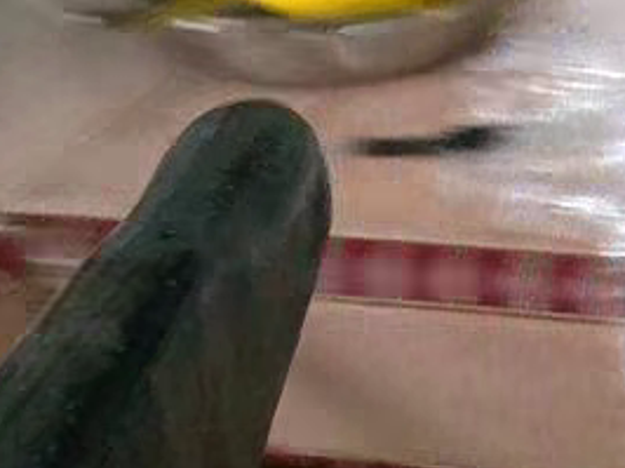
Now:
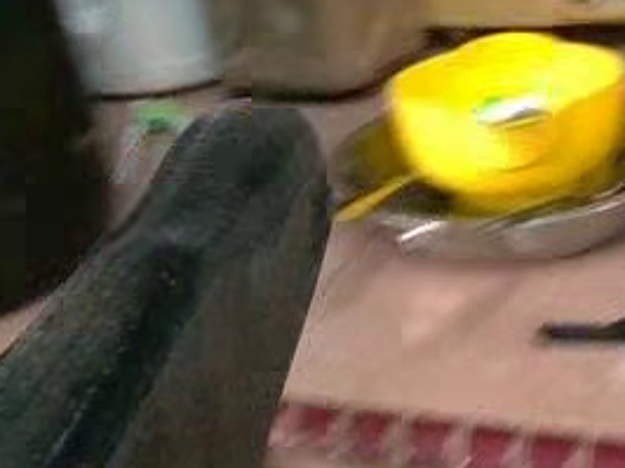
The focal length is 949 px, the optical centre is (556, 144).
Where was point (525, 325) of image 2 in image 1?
[341, 139]
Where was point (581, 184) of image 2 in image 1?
out of view
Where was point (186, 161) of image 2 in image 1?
on the gripper
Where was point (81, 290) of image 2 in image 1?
on the gripper
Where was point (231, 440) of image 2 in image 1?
on the gripper
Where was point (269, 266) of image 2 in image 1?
on the gripper
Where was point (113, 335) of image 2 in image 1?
on the gripper
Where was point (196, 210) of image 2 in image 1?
on the gripper
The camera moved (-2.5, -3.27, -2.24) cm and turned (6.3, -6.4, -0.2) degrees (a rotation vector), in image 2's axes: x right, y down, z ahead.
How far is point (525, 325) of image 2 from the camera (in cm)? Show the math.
In image 1: (341, 139)
Lens distortion: small
Corrected for the turn = (341, 139) rotated by (-6.3, 6.4, 0.2) degrees = (449, 242)
Shift in y = 242 - 325 = -83 px
Pixels from centre = 242 - 144 = 98 px
Depth = (focal length × move down - pixels from centre × move ahead) / shift = (949 × (-3.27) - 98 × (-2.24)) / (-83) = (-3103.23 - (-219.52)) / (-83) = -2883.71 / (-83) = 34.7 cm
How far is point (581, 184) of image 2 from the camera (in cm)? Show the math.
In image 1: out of view, so can't triangulate
Depth ≈ 42.0 cm
